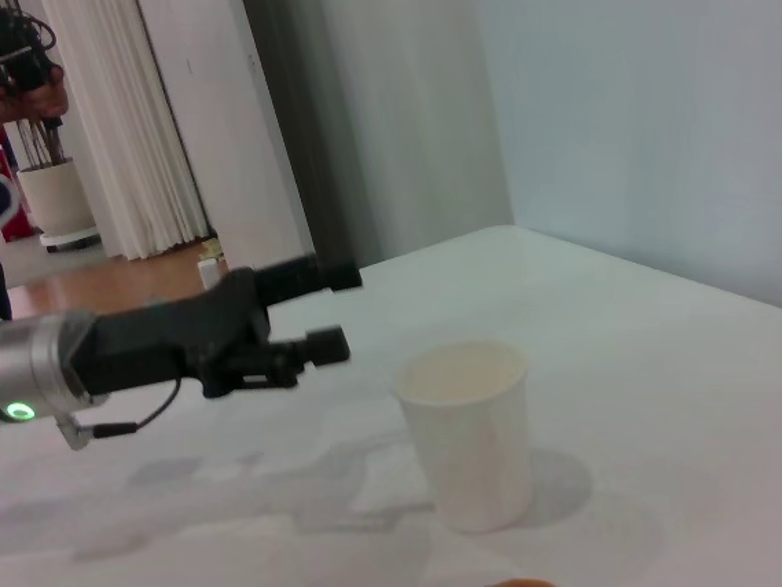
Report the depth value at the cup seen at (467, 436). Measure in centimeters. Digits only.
40.3
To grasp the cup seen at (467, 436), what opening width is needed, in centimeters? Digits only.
5.8
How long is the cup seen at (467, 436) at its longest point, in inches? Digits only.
3.8
